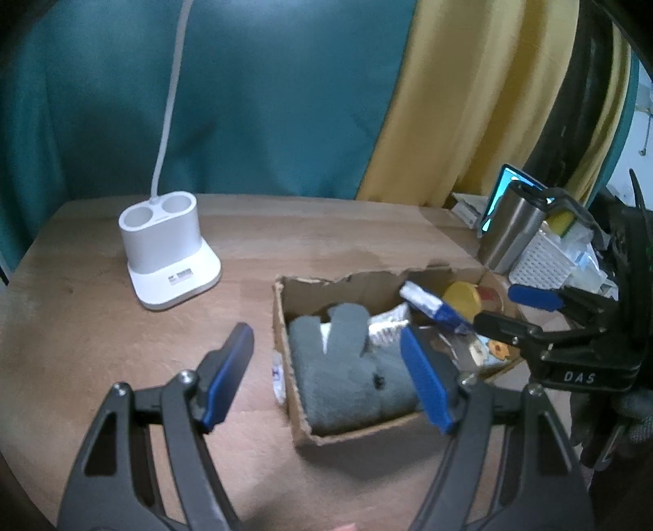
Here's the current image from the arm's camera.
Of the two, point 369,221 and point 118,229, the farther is point 369,221.
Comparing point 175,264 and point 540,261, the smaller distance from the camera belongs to point 175,264.
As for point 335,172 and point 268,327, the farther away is point 335,172.
